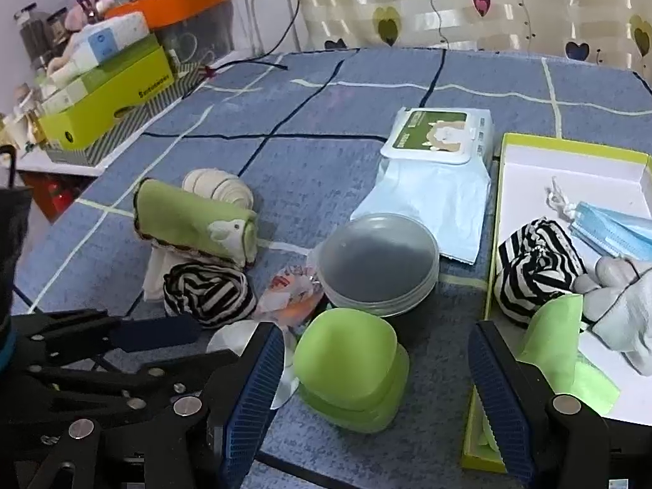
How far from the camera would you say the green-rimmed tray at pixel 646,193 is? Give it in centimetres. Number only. 29.6
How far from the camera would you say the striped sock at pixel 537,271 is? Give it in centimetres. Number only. 21.3
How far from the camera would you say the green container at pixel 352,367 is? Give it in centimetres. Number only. 17.1
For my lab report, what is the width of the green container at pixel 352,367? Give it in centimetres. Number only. 5.8
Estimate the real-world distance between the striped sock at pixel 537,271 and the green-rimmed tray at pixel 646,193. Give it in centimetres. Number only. 19.0
